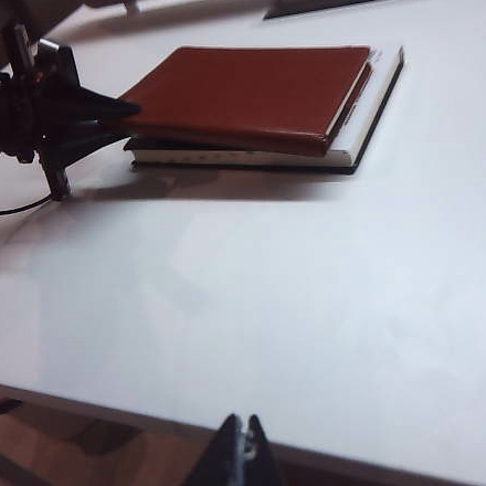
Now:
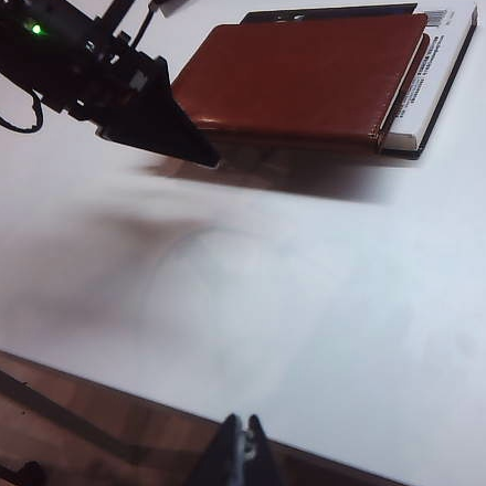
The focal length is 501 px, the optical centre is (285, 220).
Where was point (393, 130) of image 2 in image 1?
[334, 145]
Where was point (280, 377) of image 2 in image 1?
[223, 365]
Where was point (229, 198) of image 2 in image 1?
[182, 215]
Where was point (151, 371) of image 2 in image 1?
[101, 371]
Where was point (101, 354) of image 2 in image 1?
[53, 360]
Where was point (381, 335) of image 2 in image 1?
[317, 321]
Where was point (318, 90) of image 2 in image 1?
[263, 115]
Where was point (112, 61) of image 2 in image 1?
moved
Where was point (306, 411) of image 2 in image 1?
[246, 393]
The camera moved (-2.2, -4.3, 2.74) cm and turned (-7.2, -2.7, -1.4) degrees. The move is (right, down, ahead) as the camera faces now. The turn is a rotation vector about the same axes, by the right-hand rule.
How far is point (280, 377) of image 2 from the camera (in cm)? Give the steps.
In image 1: (223, 365)
Lens distortion: small
With the camera's turn undone = (223, 365) rotated by (7.2, 2.7, 1.4) degrees = (246, 297)
Disparity in y = 297 - 377 = -80 px
Pixels from centre = 297 - 220 = 77 px
Depth = (focal length * move down - pixels from centre * move ahead) / disparity = (501 * (-4.3) - 77 * 2.74) / (-80) = (-2154.3 - 210.98) / (-80) = -2365.28 / (-80) = 29.6 cm
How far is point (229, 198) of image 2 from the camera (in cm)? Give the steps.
In image 1: (182, 215)
Lens distortion: small
With the camera's turn undone = (182, 215) rotated by (7.2, 2.7, 1.4) degrees = (206, 150)
Disparity in y = 150 - 198 = -48 px
Pixels from centre = 150 - 220 = -70 px
Depth = (focal length * move down - pixels from centre * move ahead) / disparity = (501 * (-4.3) - (-70) * 2.74) / (-48) = (-2154.3 - (-191.8)) / (-48) = -1962.5 / (-48) = 40.9 cm
